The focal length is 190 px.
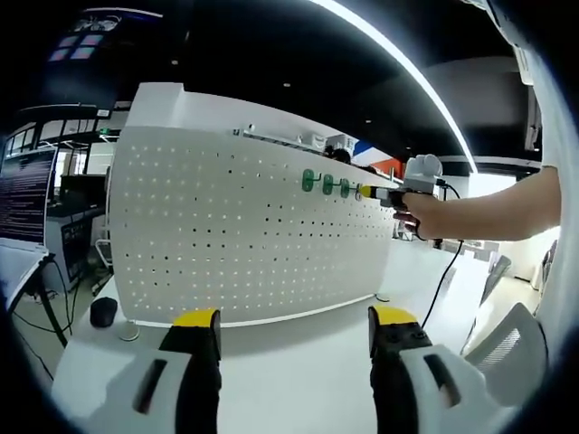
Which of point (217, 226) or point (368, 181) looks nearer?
point (217, 226)

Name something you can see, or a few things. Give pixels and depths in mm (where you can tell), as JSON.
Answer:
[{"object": "whole pegboard", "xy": [226, 235], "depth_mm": 318}, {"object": "mouse", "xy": [104, 311]}]

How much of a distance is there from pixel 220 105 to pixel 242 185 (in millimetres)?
2869

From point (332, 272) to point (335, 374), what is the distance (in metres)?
0.25

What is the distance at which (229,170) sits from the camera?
303mm

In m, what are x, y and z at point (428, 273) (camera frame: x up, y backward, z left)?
(-0.281, -0.807, -0.726)

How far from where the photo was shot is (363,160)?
3.94m

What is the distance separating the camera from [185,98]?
2.12 m

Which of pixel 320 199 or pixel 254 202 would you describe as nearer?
pixel 254 202

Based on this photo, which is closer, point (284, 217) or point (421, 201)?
point (421, 201)

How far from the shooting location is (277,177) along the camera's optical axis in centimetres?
34.5

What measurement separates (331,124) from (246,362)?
3656 mm

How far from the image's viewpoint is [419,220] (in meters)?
0.30

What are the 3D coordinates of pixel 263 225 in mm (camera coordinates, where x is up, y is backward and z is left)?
(-8, -348, 53)

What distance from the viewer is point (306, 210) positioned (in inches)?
15.17

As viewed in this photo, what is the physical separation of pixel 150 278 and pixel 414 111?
379.2 centimetres

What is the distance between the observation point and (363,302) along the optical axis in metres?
0.52

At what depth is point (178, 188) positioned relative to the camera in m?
0.27
